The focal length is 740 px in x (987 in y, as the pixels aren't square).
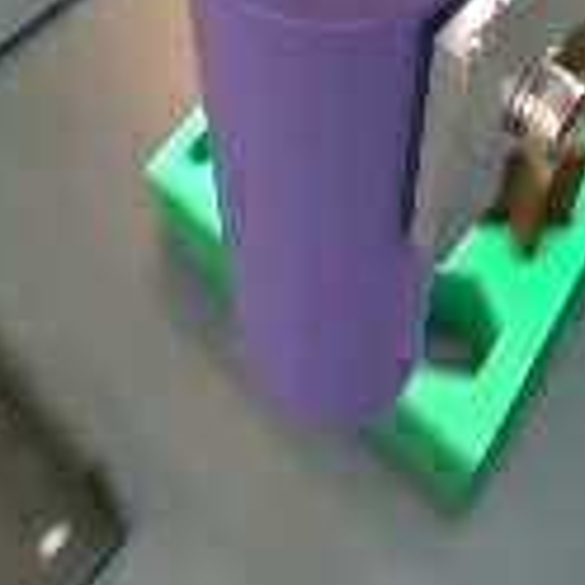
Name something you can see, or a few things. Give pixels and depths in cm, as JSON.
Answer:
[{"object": "green board", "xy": [502, 360], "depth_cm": 38.2}, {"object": "cylinder", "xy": [323, 115], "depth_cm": 11.5}]

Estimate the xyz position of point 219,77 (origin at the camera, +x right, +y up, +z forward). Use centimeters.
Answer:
(-1.2, 2.7, 12.2)

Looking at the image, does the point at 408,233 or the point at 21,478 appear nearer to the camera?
the point at 408,233

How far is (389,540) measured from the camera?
398mm

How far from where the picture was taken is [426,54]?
0.363ft

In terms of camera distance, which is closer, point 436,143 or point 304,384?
point 436,143

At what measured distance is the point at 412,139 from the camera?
125mm

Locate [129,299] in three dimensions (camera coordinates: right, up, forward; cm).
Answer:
(-10.1, -0.3, 46.4)

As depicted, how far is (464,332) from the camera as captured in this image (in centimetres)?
43.6

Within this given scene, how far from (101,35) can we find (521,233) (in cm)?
33.8

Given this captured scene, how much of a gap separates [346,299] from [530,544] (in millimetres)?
289

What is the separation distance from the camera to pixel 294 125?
0.118m

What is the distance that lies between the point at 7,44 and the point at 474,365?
1.271 ft

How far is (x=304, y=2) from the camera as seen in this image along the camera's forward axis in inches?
4.06

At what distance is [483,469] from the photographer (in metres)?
0.399

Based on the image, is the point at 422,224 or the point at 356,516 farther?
the point at 356,516

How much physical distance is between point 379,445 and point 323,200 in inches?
11.92

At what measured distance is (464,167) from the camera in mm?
121
